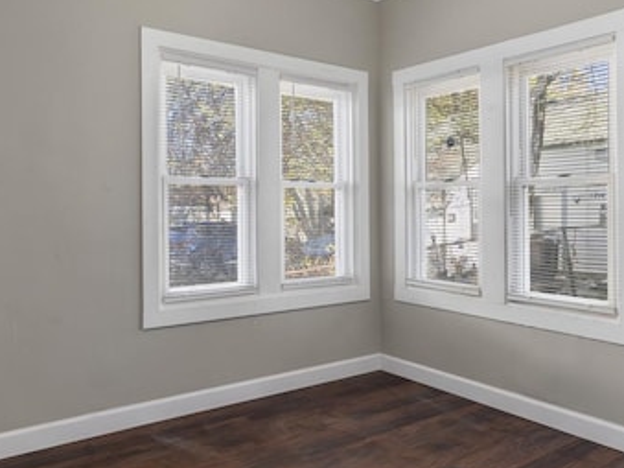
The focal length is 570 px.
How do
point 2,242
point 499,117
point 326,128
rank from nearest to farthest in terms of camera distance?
point 2,242, point 499,117, point 326,128

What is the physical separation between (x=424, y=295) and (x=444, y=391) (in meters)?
0.64

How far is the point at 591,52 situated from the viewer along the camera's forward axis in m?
3.05

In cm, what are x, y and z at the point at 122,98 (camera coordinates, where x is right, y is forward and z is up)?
(-105, 315, 75)

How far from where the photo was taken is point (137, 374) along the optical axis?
3265 mm

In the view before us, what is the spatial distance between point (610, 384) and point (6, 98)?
337cm

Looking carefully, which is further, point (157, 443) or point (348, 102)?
point (348, 102)

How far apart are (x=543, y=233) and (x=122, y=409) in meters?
2.59

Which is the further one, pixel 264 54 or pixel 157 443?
pixel 264 54

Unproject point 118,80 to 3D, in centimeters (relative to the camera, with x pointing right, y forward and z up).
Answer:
(-107, 313, 85)

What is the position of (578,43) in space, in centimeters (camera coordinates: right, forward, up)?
(144, 305, 103)

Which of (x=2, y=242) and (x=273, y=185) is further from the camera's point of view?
(x=273, y=185)

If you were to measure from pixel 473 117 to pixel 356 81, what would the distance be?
0.92 metres

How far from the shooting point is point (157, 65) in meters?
3.23

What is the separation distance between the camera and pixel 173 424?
330cm

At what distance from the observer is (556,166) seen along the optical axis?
3240mm

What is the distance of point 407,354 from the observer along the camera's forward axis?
164 inches

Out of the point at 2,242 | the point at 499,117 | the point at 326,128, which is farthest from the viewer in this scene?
the point at 326,128

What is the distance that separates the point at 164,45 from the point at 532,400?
9.64 feet

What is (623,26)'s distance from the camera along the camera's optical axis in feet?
9.30

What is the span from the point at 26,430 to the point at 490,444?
92.5 inches

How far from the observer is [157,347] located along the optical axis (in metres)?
3.33

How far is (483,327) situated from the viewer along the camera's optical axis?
363 centimetres
